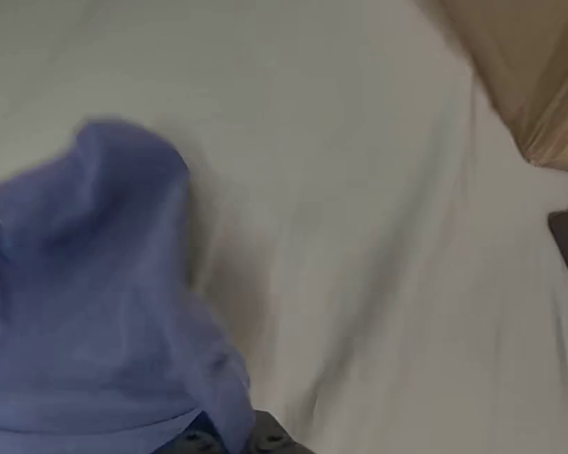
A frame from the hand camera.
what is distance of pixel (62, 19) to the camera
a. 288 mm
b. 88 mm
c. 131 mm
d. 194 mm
a
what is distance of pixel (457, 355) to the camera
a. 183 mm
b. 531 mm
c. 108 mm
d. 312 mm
a
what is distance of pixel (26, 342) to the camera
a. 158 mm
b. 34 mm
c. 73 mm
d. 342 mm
a
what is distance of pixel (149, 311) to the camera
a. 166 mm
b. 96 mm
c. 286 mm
a
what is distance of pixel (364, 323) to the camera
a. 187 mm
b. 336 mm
a
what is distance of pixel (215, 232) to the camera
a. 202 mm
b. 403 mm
a
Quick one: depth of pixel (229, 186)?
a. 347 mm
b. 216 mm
b
